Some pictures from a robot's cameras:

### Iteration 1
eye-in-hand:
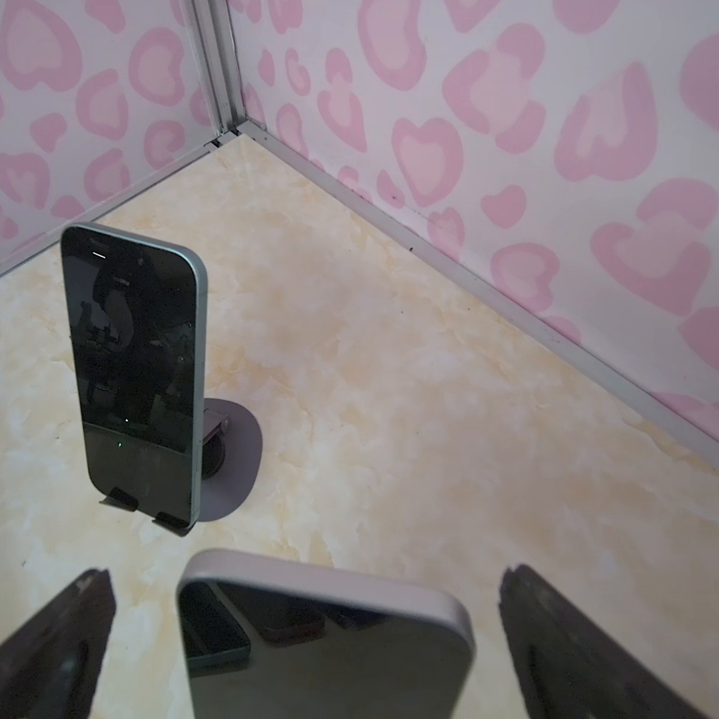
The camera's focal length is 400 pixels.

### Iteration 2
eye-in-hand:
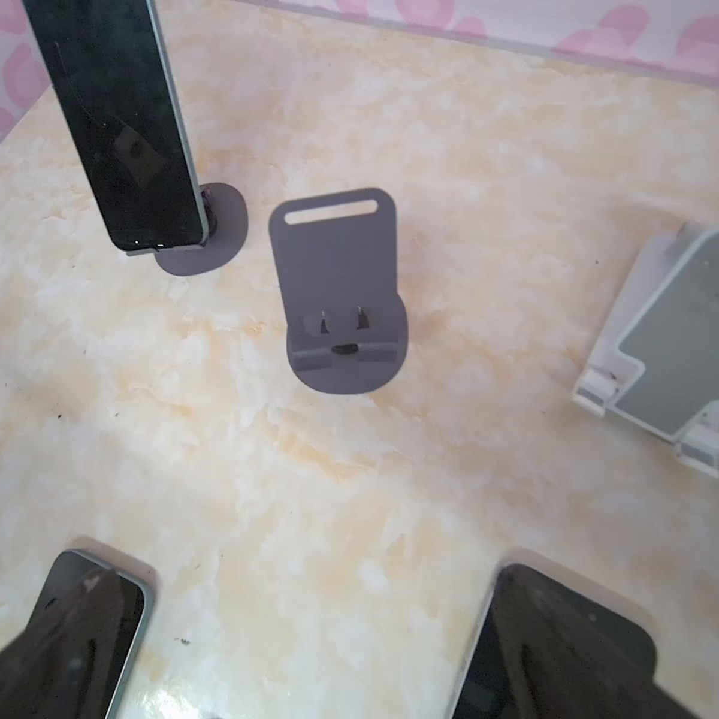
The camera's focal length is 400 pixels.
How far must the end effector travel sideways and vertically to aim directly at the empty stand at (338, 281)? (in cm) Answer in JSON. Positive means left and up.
{"left_cm": -1.6, "up_cm": 3.2}
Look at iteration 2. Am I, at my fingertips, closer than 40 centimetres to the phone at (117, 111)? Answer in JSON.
{"answer": true}
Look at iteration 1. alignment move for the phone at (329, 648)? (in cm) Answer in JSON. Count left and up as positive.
{"left_cm": -0.6, "up_cm": -1.3}

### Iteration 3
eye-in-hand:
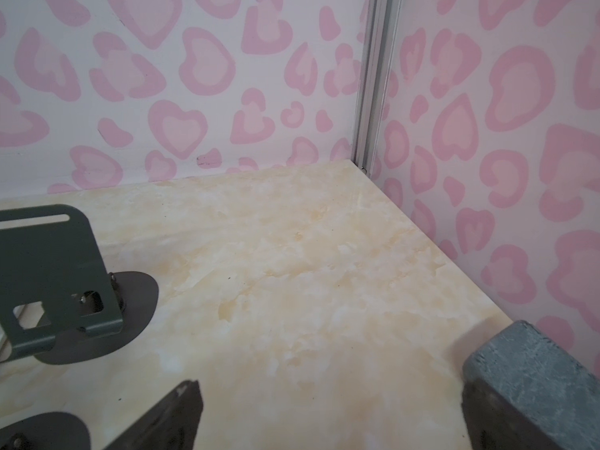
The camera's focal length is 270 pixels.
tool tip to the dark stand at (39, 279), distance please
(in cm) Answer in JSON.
{"answer_cm": 19.8}
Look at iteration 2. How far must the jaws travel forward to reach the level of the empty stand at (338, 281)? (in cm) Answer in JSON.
{"answer_cm": 13.2}
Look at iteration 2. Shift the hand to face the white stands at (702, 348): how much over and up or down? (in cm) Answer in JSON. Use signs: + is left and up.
{"left_cm": -18.0, "up_cm": 1.1}
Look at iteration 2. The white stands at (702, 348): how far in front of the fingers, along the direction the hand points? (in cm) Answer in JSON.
{"answer_cm": 10.4}
